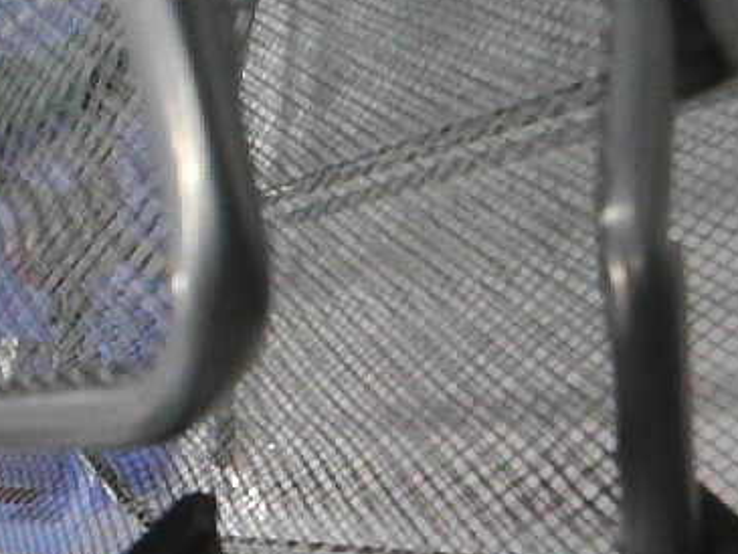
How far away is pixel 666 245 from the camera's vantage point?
0.08 m

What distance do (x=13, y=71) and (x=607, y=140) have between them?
0.15 meters

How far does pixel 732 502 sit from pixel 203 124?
183 millimetres

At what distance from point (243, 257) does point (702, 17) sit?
0.146 feet

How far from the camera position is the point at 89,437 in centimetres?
9.0

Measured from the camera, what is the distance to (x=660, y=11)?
8.3cm

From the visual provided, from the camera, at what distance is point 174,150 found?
65mm

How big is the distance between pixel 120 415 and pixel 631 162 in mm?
47

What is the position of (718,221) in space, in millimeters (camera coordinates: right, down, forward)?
(79, -13, 223)

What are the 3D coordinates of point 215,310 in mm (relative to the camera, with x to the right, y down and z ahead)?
(-11, 2, 70)

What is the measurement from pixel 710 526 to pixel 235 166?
5.9cm

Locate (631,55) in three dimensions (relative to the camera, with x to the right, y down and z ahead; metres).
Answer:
(0.022, -0.019, 0.083)

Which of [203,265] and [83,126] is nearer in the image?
[203,265]

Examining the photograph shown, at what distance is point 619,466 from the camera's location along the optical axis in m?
0.09

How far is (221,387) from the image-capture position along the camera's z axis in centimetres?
7.6

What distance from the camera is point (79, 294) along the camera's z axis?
6.99 inches

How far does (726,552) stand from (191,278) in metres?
0.06

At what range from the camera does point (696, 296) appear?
8.85 inches

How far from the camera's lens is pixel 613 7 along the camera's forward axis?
8.7cm
